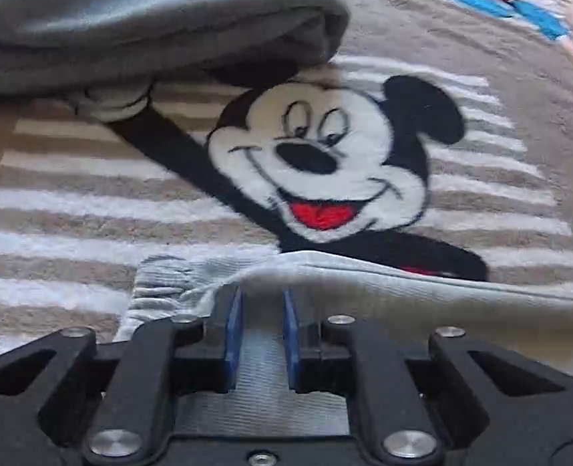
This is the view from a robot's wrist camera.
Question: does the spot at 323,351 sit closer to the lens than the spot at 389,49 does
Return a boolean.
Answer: True

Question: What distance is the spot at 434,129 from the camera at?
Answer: Roughly 10.9 inches

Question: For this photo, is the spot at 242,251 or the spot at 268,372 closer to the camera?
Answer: The spot at 268,372

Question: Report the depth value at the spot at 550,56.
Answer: Roughly 16.6 inches

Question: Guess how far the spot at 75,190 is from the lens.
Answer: Roughly 7.7 inches

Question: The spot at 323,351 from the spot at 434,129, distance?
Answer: Roughly 8.5 inches

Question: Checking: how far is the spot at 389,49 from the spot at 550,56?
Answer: Roughly 8.3 inches

